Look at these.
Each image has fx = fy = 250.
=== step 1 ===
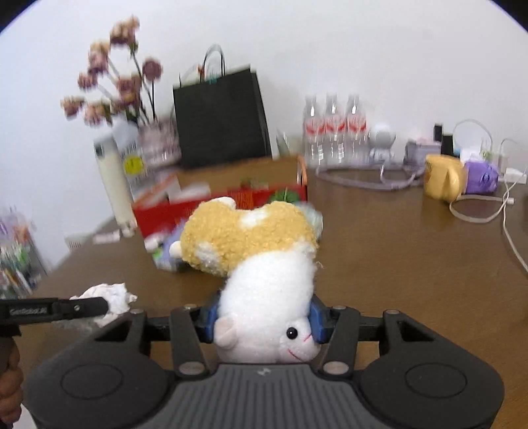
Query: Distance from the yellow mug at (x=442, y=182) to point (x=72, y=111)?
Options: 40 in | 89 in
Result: 40 in
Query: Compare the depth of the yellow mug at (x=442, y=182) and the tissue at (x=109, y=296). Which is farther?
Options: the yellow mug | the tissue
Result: the yellow mug
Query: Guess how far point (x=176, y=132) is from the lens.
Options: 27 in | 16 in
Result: 27 in
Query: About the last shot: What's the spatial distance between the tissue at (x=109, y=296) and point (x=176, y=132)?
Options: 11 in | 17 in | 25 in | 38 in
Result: 25 in
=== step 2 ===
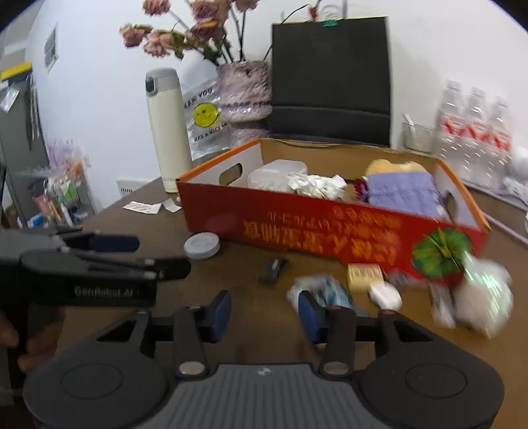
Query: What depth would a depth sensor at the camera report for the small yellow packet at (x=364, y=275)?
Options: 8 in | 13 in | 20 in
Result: 8 in
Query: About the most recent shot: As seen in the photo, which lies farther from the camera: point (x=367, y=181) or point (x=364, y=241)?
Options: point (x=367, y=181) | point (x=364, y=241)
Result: point (x=367, y=181)
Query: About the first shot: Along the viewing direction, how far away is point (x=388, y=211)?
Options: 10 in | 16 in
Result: 16 in
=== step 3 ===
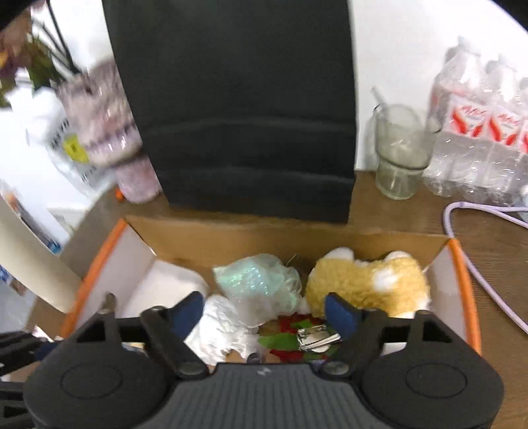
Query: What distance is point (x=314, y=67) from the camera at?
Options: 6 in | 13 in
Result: 6 in
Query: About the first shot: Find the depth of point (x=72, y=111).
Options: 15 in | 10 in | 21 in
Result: 21 in
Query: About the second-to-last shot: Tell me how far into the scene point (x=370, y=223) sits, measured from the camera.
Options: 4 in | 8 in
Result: 8 in
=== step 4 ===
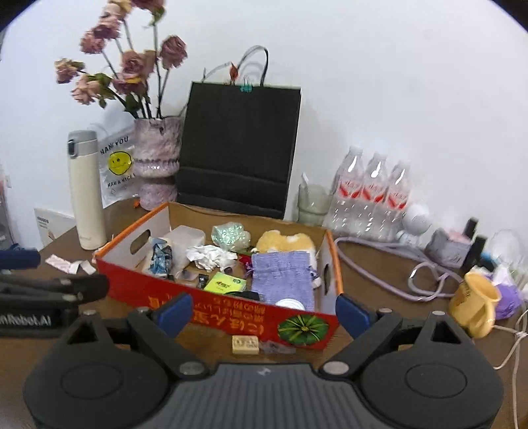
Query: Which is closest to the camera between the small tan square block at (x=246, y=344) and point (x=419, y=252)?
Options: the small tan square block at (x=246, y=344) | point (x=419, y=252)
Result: the small tan square block at (x=246, y=344)
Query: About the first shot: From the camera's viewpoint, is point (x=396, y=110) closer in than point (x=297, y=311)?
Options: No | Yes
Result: No
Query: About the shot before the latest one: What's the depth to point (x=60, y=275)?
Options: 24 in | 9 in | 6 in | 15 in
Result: 9 in
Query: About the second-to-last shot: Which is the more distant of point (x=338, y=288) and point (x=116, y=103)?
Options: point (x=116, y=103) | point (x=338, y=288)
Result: point (x=116, y=103)
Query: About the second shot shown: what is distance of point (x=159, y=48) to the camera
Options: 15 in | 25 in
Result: 15 in
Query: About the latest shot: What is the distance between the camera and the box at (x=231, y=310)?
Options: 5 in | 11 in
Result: 11 in
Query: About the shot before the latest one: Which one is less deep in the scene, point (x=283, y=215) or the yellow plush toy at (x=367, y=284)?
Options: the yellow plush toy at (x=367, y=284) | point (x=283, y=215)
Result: the yellow plush toy at (x=367, y=284)
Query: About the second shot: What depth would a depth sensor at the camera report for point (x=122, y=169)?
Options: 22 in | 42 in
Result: 42 in
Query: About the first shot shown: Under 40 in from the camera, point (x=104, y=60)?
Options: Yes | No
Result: Yes
